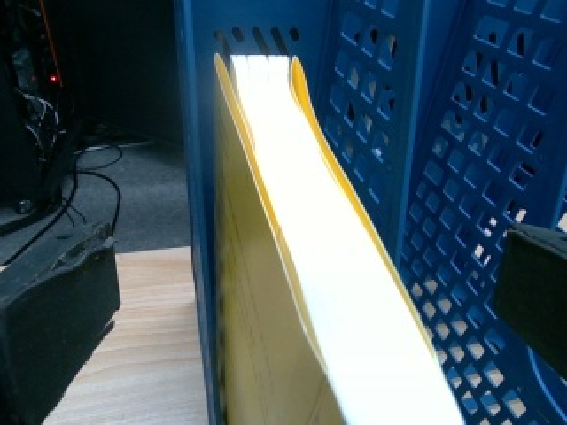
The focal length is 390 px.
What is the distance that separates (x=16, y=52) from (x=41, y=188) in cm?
50.7

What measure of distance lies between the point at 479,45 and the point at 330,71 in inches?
3.39

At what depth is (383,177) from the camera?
17.5cm

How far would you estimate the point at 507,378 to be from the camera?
0.220m

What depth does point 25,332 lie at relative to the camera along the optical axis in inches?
2.31

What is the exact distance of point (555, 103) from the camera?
18.1cm

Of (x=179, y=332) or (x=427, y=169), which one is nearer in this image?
(x=427, y=169)

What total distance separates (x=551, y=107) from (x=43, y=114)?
63.65 inches

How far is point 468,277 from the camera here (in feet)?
0.803

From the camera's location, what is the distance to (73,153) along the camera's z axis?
1.548 m

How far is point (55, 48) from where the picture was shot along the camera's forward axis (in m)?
1.507

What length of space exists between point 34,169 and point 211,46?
1.321 metres

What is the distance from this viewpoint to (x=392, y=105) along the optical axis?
169 mm

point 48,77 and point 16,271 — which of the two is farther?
point 48,77

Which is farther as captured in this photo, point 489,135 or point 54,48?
point 54,48

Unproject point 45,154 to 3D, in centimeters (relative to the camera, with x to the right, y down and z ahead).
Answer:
(-87.1, -21.1, 136.2)

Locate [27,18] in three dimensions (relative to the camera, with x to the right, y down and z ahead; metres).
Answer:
(-0.959, -0.728, 1.388)

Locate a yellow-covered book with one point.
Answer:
[307, 293]
